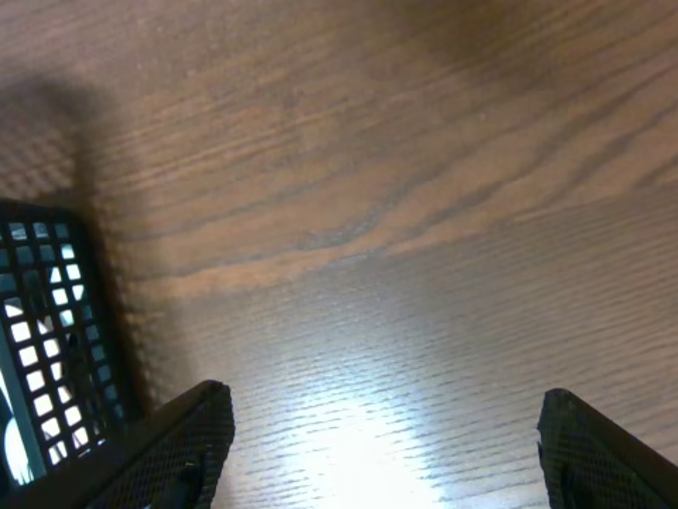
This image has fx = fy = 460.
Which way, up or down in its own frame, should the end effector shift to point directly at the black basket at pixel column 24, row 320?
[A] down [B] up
[A]
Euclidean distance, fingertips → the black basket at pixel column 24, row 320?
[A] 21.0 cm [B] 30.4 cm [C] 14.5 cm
[A]
